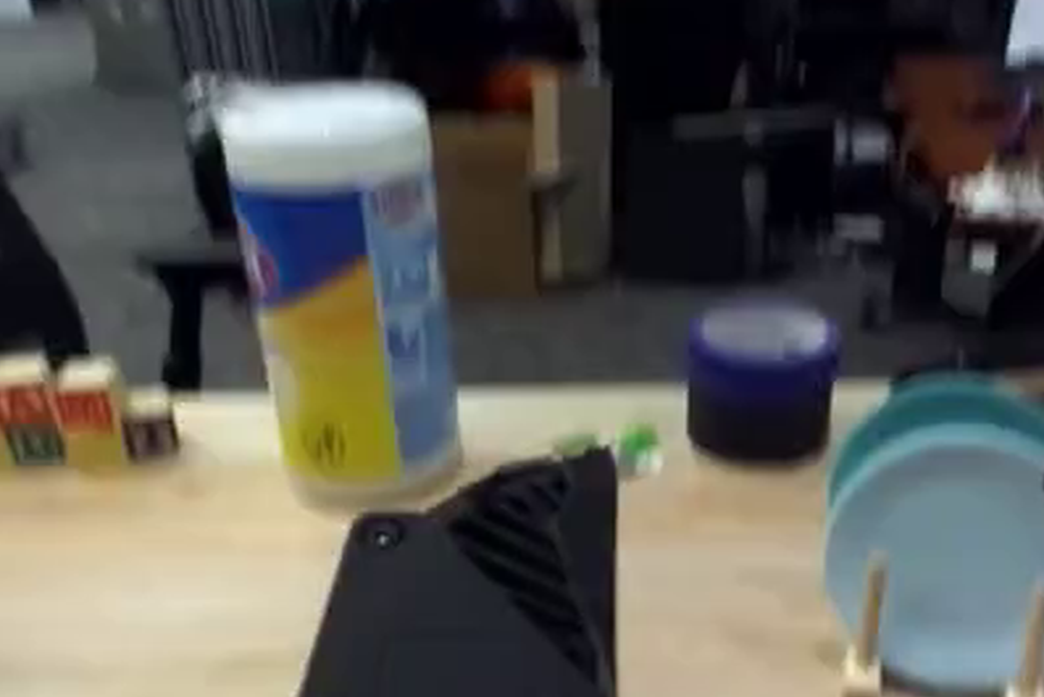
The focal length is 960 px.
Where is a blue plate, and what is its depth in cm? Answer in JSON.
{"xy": [945, 506], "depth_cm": 40.7}
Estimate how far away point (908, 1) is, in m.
3.417
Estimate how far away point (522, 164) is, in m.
3.144
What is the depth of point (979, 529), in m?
0.407
